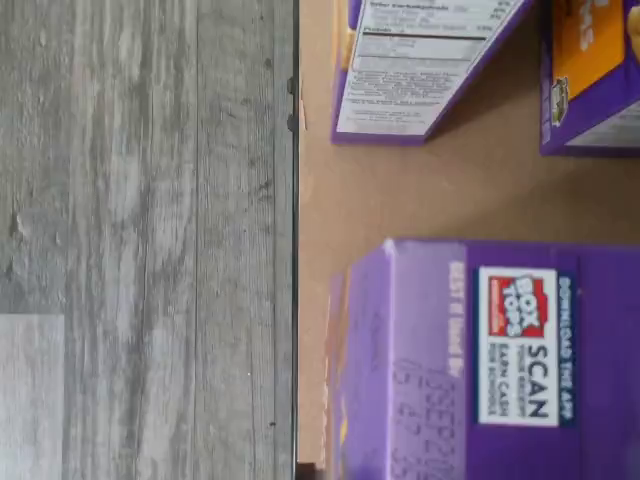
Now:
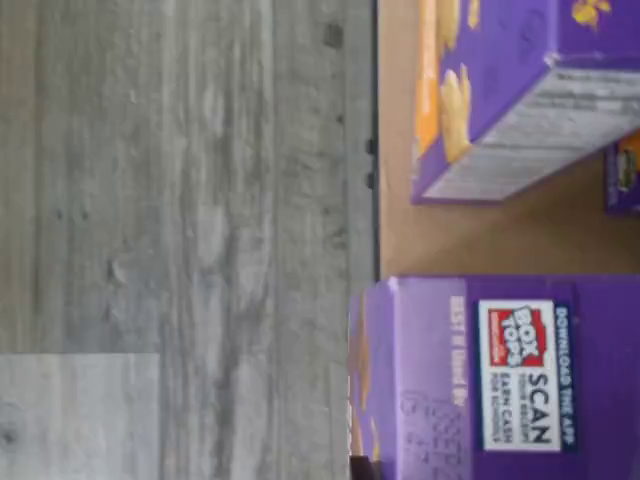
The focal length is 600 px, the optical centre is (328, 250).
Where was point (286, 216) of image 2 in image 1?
[208, 167]
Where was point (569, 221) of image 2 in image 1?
[500, 163]
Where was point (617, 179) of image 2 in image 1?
[551, 114]
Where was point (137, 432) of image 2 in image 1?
[40, 399]
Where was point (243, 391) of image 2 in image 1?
[158, 355]
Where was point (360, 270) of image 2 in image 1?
[287, 226]
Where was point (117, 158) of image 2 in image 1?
[24, 103]
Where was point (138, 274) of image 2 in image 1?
[44, 228]
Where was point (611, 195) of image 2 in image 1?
[545, 133]
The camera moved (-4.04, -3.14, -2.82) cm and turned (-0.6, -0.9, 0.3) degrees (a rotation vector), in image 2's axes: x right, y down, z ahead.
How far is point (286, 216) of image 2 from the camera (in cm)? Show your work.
In image 1: (208, 167)
Lens distortion: small
Corrected for the turn = (208, 167) rotated by (0.6, 0.9, -0.3) degrees = (217, 161)
Disparity in x = 217 - 286 = -69 px
Pixels from centre = 217 - 328 = -111 px
Depth = (focal length · move right - pixels from centre · move ahead) / disparity = (600 · (-4.04) - (-111) · (-2.82)) / (-69) = (-2424 - 313.02) / (-69) = -2737.02 / (-69) = 39.7 cm
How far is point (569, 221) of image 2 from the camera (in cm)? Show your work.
In image 1: (500, 163)
Lens distortion: small
Corrected for the turn = (500, 163) rotated by (0.6, 0.9, -0.3) degrees = (510, 155)
Disparity in y = 155 - 221 = -66 px
Pixels from centre = 155 - 250 = -95 px
Depth = (focal length · move down - pixels from centre · move ahead) / disparity = (600 · (-3.14) - (-95) · (-2.82)) / (-66) = (-1884 - 267.9) / (-66) = -2151.9 / (-66) = 32.6 cm
